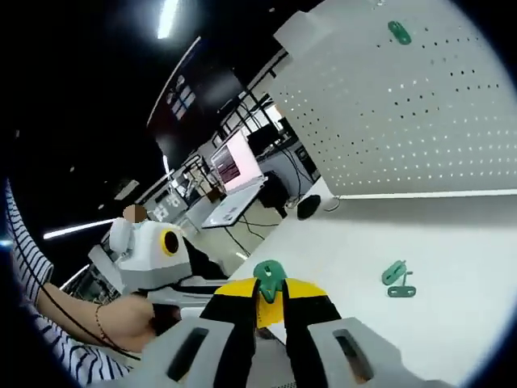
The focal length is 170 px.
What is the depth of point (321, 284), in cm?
27.7
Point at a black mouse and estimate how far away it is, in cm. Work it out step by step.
Position in the image: (307, 208)
Opposite edges: (297, 215), (320, 198)
Size in the image = √((320 − 297)² + (215 − 198)²) = 29 px
Real size ≈ 9.1 cm
Distance = focal length × real size ÷ size in the image = 170 × 9.1 ÷ 29 = 53.3 cm
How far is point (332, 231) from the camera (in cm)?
38.3
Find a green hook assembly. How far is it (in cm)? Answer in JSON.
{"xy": [269, 276], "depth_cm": 11.2}
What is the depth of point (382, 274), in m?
0.204
